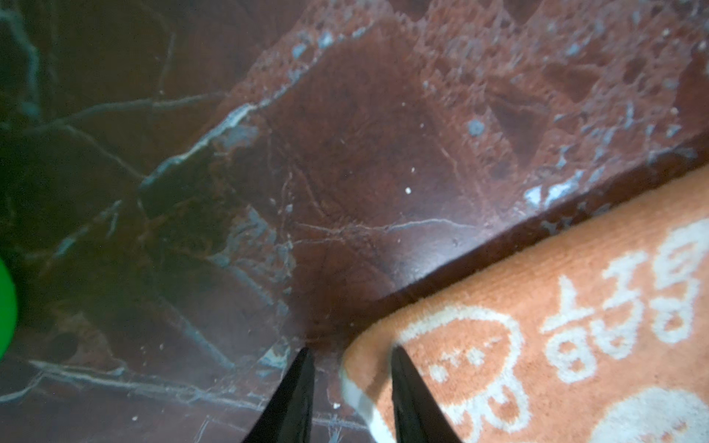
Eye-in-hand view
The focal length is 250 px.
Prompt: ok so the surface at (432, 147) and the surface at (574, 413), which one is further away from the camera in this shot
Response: surface at (574, 413)

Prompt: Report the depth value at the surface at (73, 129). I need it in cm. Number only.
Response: 7.4

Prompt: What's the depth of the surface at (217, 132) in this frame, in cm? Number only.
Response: 7.6

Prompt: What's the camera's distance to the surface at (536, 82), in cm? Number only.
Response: 7.5

